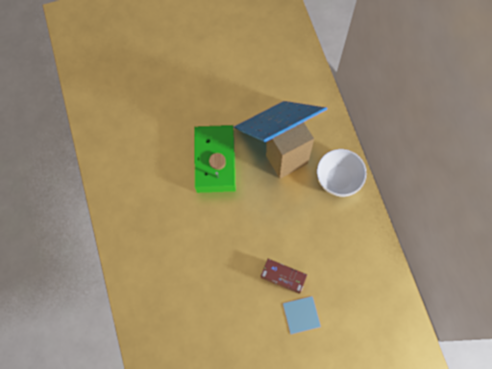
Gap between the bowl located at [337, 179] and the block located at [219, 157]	17 centimetres
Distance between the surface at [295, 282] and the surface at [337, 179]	24 centimetres
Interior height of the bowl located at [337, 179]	4 centimetres
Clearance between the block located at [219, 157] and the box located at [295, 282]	16 centimetres
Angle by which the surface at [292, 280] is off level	0°
